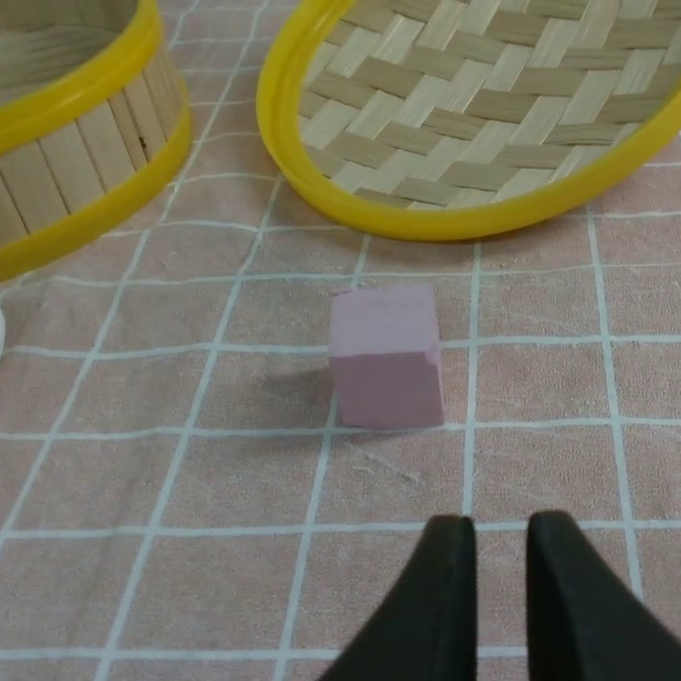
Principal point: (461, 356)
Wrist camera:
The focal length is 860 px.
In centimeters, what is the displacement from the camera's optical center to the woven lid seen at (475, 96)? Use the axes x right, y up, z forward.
(0.6, 12.6, 41.6)

